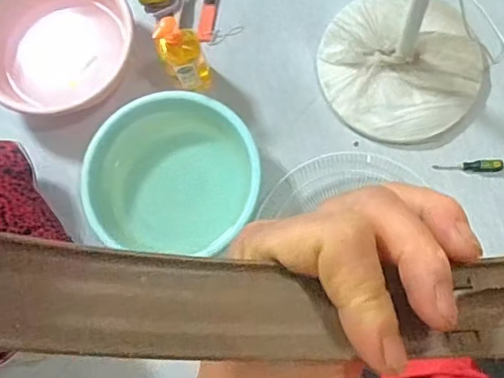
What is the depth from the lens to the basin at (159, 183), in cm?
127.7
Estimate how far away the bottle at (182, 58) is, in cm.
127.9
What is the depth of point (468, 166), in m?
1.31
